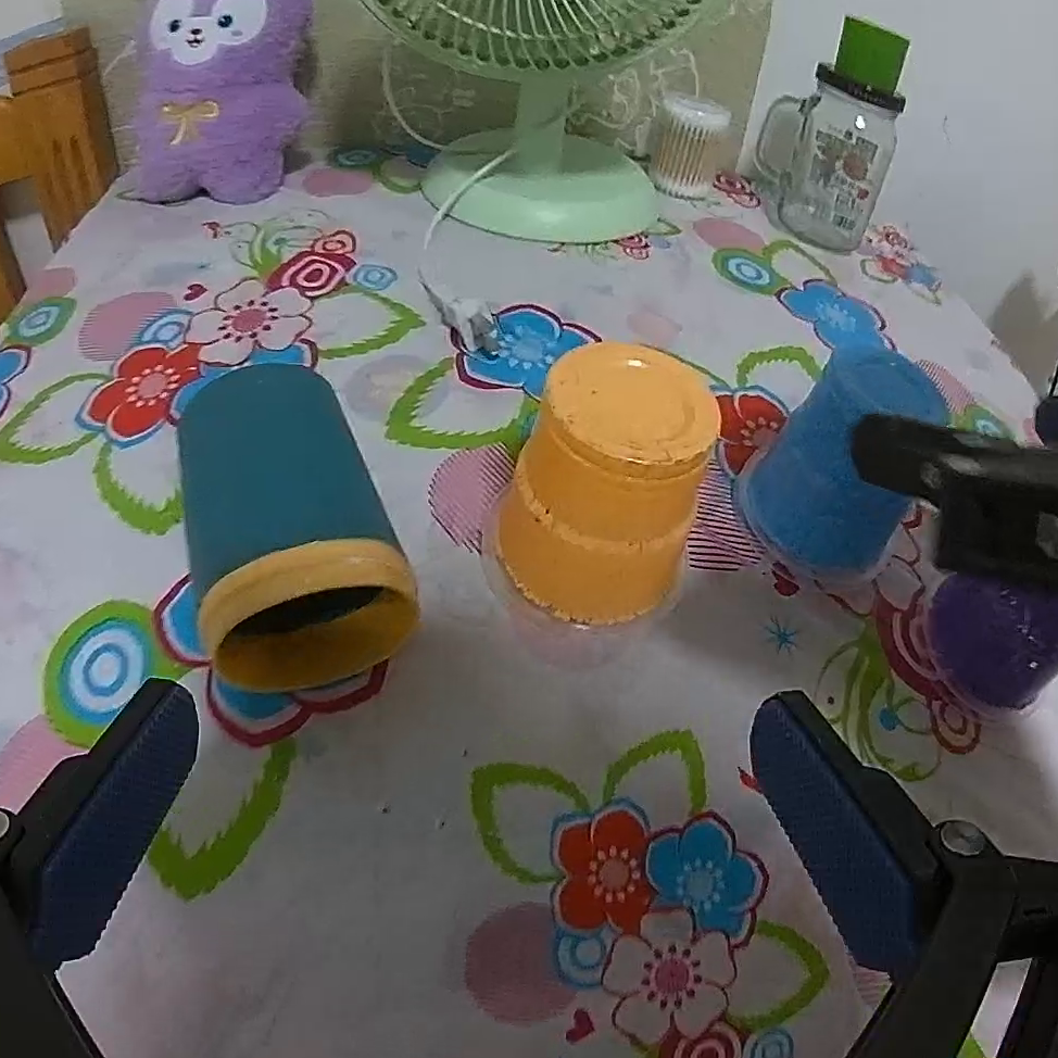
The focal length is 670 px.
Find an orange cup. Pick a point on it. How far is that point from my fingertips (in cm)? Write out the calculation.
Where the fingertips would meet: pixel (467, 667), depth ≈ 13.1 cm
Orange cup: pixel (597, 513), depth ≈ 18.9 cm
Ahead = object depth - fingertip depth = 18.9 - 13.1 = 5.8 cm
Right of the fingertips ≈ 3.7 cm
Down from the fingertips ≈ -2.9 cm
Straight-line distance = √(ahead² + right² + down²) = √(5.8² + 3.7² + (-2.9)²) = 7.5 cm
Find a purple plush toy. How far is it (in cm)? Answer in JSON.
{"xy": [217, 111], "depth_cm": 38.5}
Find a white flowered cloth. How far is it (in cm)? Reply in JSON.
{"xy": [482, 891], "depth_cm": 17.1}
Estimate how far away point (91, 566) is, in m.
0.235
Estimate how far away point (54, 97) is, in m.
0.390
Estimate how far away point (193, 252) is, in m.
0.388
